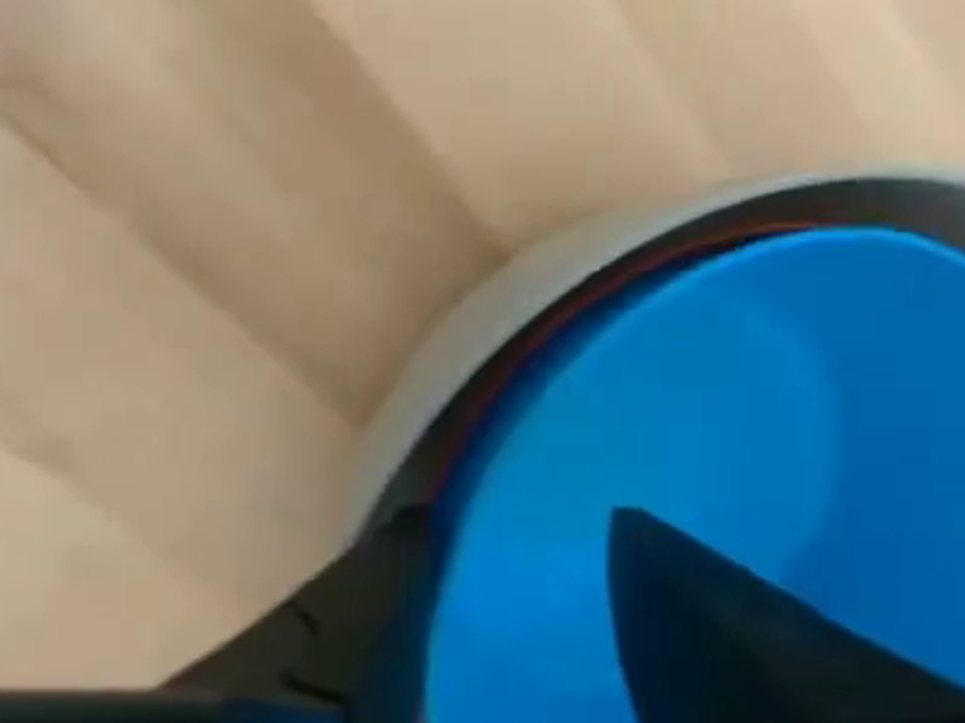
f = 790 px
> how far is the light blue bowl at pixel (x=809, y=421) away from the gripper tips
about 2.7 in
